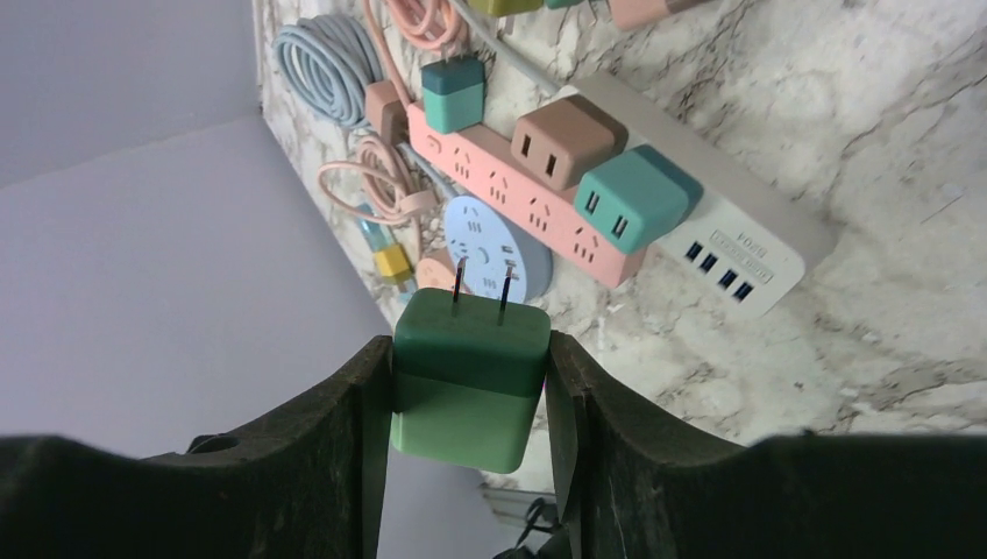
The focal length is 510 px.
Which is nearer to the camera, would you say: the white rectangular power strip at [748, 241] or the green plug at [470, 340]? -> The green plug.
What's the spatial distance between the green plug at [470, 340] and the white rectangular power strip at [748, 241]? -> 16.9 centimeters.
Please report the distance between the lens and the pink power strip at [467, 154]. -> 38.0 centimeters.
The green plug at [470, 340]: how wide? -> 3.9 centimeters.
